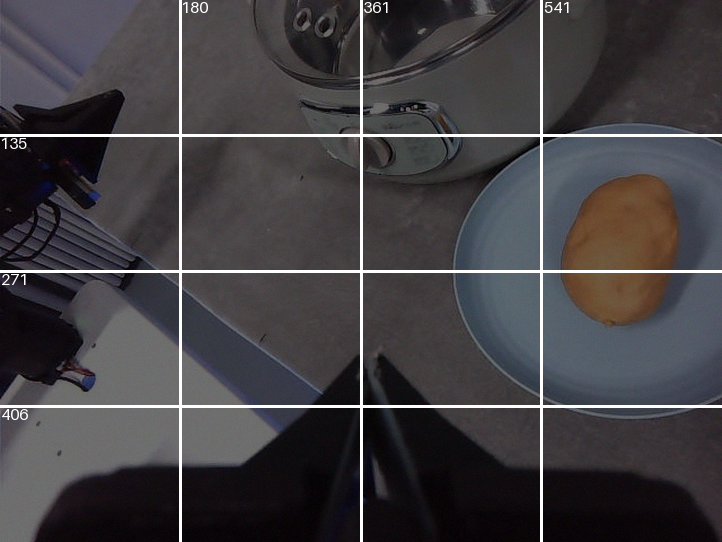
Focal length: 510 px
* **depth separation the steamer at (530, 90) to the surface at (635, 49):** 68 millimeters
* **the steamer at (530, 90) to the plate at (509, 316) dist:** 152 millimeters
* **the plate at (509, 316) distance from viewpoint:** 356 millimeters
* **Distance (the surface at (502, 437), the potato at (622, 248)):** 141 millimeters
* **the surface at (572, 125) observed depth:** 398 millimeters
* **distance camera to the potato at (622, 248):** 289 millimeters
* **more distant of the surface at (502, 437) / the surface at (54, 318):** the surface at (54, 318)
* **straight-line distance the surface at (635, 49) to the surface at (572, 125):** 80 millimeters
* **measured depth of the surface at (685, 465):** 288 millimeters
